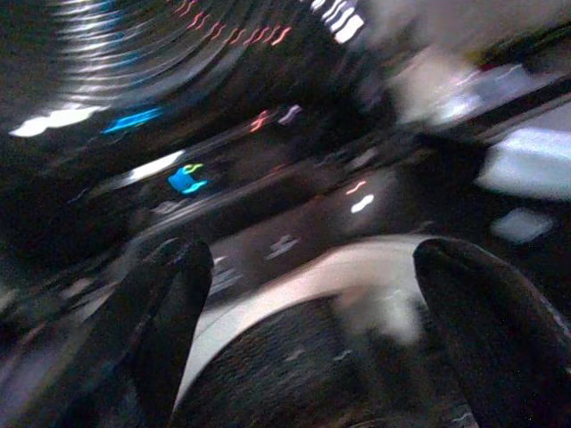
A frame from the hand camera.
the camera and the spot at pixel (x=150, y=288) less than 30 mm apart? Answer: no
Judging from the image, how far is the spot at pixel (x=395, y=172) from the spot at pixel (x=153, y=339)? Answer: 382 mm
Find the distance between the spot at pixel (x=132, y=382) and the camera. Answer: 61 mm
